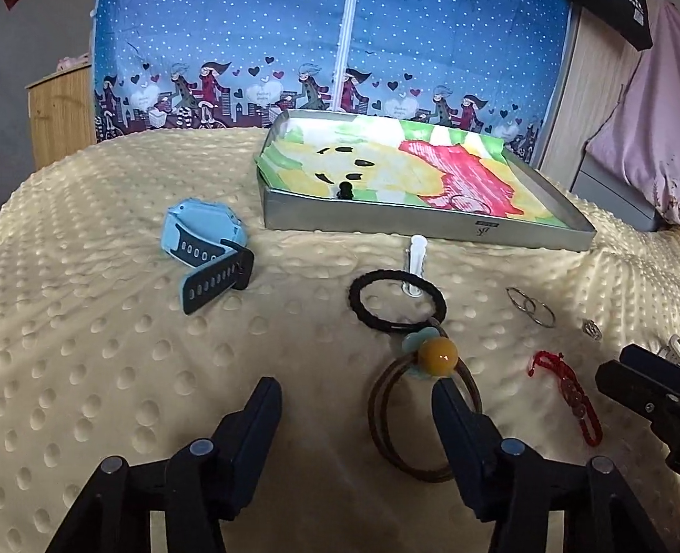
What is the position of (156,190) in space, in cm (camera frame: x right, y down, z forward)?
(-17.2, -8.3, 26.2)

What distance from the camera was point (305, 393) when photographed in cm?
12.6

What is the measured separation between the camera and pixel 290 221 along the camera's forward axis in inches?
9.34

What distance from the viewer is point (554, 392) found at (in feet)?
0.463

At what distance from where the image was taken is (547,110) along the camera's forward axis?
89.1cm

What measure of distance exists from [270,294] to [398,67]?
851mm

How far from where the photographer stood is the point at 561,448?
116mm

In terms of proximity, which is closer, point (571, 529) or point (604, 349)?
point (571, 529)

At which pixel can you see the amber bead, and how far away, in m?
[438, 355], 0.132 m

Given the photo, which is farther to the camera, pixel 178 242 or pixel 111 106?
pixel 111 106

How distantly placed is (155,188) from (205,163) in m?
0.078

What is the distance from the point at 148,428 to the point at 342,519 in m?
0.082

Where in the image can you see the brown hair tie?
(387, 440)

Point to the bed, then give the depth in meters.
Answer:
[99, 345], 0.124 meters

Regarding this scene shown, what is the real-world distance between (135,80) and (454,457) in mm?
1066

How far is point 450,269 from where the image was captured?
0.221 meters

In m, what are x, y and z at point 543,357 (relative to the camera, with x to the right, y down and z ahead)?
(0.118, 0.045, 0.158)

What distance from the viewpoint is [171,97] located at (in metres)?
0.725

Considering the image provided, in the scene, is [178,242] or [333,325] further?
[178,242]

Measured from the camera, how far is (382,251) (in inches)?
8.91
